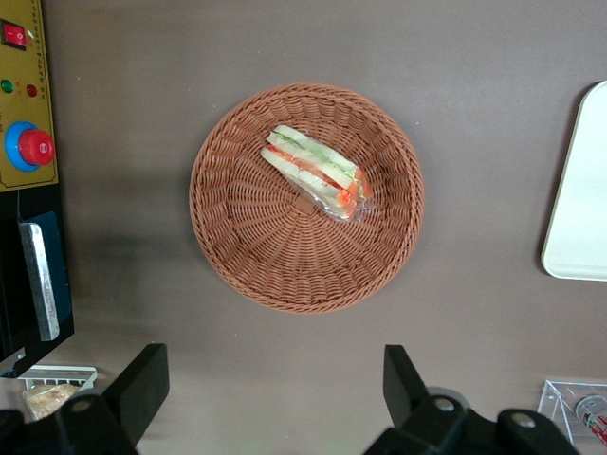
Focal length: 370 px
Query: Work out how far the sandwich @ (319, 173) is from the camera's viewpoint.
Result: about 39.3 cm
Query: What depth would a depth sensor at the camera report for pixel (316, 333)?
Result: about 57.3 cm
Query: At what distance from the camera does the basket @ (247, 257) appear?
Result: about 52.4 cm
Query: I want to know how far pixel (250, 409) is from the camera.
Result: about 61.9 cm
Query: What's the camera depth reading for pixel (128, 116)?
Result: about 49.1 cm
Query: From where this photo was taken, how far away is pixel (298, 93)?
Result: about 42.3 cm
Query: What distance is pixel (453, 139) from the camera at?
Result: about 48.4 cm
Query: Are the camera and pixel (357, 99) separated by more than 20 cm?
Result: yep
